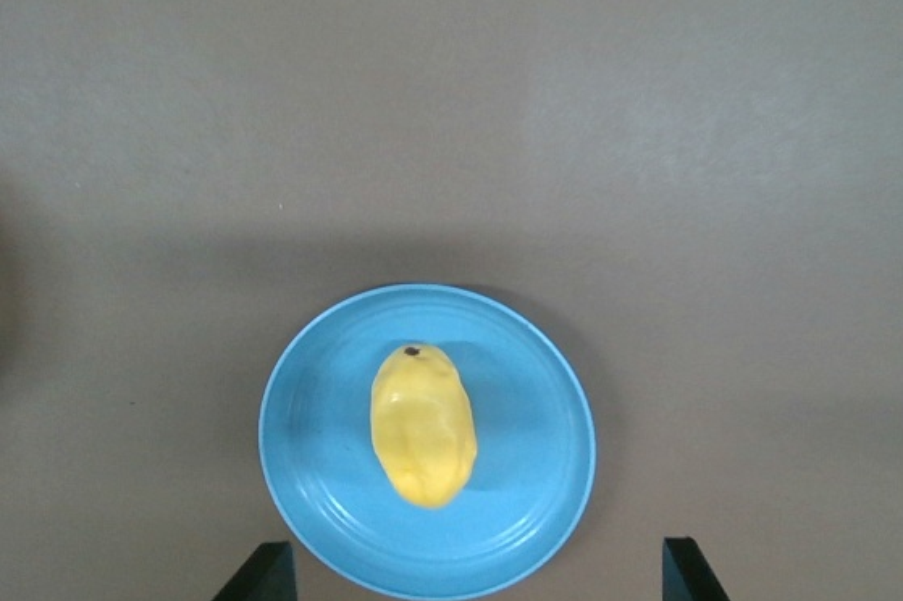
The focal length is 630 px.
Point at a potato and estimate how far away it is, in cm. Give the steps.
Position in the image: (424, 427)
Endpoints: (408, 344), (435, 508)
Apparent size = √((435 - 408)² + (508 - 344)²) = 166 px
Real size ≈ 9.0 cm
Distance from the camera = focal length · real size / apparent size = 630 · 9.0 / 166 = 34.2 cm
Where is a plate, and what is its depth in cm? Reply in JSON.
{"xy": [532, 420], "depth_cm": 37.2}
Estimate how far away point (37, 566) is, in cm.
42.3
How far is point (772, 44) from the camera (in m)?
0.329
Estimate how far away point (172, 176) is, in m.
0.362
